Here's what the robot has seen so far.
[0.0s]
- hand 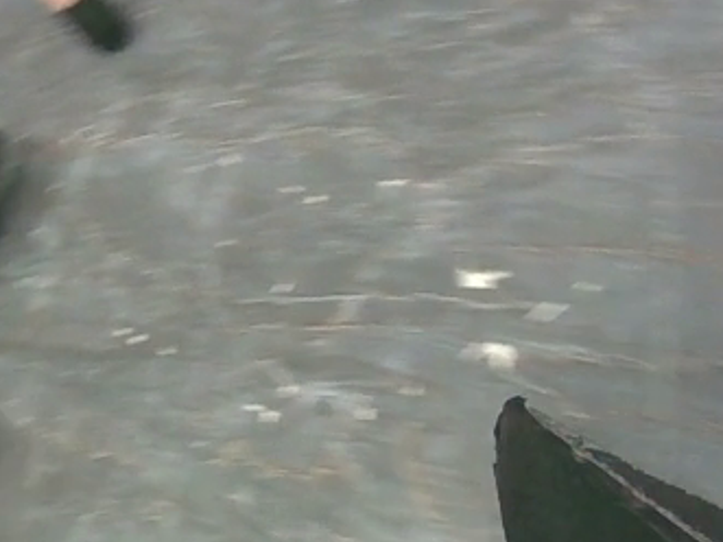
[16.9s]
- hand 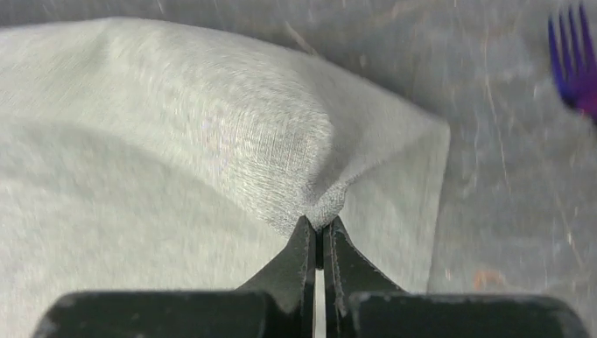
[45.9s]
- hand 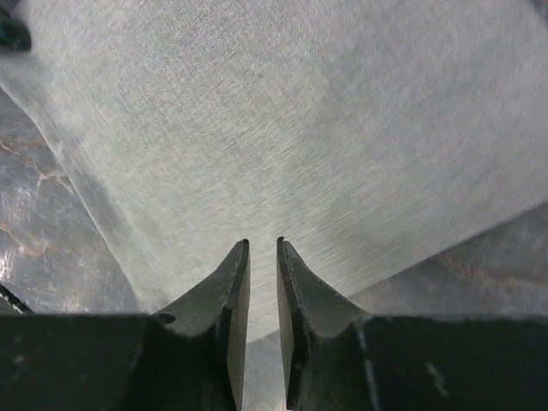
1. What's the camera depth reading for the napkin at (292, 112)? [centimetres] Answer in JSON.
{"answer_cm": 19.0}
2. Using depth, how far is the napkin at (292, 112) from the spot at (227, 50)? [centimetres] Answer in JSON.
{"answer_cm": 4.9}
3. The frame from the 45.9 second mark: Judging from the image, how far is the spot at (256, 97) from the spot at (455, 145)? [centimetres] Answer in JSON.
{"answer_cm": 10.0}
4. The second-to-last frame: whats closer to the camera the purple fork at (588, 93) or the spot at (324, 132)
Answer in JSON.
{"answer": "spot at (324, 132)"}
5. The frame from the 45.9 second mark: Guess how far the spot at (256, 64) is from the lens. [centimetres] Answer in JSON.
{"answer_cm": 19.2}
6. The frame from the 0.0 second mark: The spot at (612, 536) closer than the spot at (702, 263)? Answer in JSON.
{"answer": true}
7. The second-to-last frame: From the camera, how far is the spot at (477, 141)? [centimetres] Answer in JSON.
{"answer_cm": 22.1}
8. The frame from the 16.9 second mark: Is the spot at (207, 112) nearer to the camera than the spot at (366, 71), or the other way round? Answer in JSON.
{"answer": "spot at (207, 112)"}
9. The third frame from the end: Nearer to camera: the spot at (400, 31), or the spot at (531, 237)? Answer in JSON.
{"answer": "spot at (531, 237)"}
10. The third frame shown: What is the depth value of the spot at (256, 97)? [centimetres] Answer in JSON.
{"answer_cm": 19.5}
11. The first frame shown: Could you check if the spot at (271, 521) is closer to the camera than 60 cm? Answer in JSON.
{"answer": true}
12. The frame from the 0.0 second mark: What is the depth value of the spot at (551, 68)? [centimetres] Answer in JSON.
{"answer_cm": 30.8}
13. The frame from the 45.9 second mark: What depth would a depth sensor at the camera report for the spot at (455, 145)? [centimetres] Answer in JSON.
{"answer_cm": 16.8}
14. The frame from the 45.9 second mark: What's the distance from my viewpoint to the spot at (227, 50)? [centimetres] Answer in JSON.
{"answer_cm": 19.6}
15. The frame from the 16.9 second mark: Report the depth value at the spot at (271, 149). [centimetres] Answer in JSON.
{"answer_cm": 17.2}
